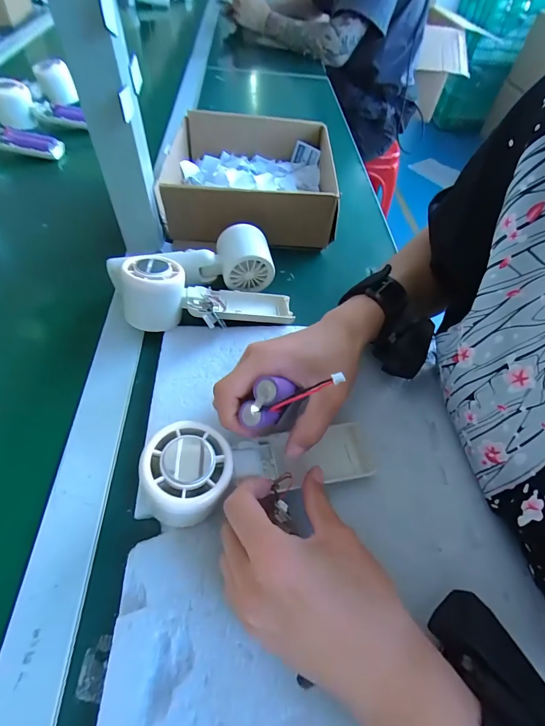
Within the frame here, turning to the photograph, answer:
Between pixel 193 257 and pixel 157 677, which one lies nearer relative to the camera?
pixel 157 677

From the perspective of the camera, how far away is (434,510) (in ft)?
0.869

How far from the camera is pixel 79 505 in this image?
257 millimetres

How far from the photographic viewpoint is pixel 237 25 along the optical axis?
3.531 ft

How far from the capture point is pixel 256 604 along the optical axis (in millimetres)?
174

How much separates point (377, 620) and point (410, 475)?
0.434 ft

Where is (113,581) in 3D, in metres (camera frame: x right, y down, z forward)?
(-0.105, 0.144, 0.233)

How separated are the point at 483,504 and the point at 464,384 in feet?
0.307

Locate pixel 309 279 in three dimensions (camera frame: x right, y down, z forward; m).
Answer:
(0.046, -0.104, 0.434)

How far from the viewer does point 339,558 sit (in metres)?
0.188

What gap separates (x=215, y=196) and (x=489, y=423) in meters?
0.341

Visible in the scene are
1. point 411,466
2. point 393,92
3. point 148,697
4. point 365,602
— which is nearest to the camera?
point 365,602

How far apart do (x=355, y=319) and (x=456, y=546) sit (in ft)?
0.591

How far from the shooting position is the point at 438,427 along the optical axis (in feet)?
0.991

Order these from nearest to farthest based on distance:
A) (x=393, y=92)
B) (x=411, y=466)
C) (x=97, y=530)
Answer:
(x=97, y=530) → (x=411, y=466) → (x=393, y=92)

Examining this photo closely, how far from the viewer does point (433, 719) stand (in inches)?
5.96

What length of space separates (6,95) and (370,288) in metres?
0.677

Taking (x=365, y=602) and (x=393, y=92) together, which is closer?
(x=365, y=602)

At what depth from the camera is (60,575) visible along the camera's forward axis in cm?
23.2

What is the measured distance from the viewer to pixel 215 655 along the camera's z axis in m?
0.207

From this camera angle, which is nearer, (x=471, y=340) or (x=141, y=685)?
(x=141, y=685)

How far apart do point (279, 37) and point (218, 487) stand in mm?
1306

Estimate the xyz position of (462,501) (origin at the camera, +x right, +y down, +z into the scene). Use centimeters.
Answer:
(14.4, 10.5, 26.6)
